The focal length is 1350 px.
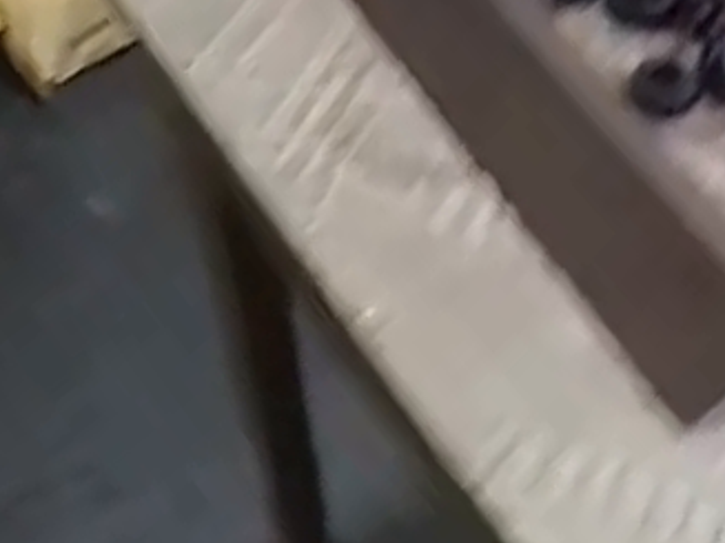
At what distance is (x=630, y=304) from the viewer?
0.353m

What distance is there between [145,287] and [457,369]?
3.977ft

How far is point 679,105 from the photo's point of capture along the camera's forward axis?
1.292 feet

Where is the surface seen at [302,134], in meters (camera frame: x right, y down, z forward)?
(-0.018, -0.041, 0.400)

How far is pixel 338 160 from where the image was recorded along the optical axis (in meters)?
0.394

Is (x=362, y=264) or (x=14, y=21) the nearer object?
(x=362, y=264)

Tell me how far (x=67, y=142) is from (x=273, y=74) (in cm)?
120.9

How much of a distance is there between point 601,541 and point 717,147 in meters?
0.134

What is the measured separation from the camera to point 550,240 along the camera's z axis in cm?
37.2

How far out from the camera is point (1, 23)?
163.2 cm

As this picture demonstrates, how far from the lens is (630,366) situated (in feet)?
1.127

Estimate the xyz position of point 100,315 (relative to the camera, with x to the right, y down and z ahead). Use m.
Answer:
(-0.300, 0.051, 1.535)

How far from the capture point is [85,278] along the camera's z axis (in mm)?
1549

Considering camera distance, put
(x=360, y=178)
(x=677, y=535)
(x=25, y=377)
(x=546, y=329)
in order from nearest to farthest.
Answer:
(x=677, y=535) → (x=546, y=329) → (x=360, y=178) → (x=25, y=377)

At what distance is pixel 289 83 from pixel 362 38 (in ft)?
0.099

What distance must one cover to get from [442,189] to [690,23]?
0.325ft

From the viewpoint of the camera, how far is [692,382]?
0.337 metres

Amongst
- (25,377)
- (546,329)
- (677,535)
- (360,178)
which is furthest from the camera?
(25,377)

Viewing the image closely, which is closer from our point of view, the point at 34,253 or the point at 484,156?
the point at 484,156

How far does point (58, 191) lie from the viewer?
5.130ft

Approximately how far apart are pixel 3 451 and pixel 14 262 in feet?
0.719

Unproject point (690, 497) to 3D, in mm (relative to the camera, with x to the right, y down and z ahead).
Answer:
(77, 53, 322)

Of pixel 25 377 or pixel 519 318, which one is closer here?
pixel 519 318
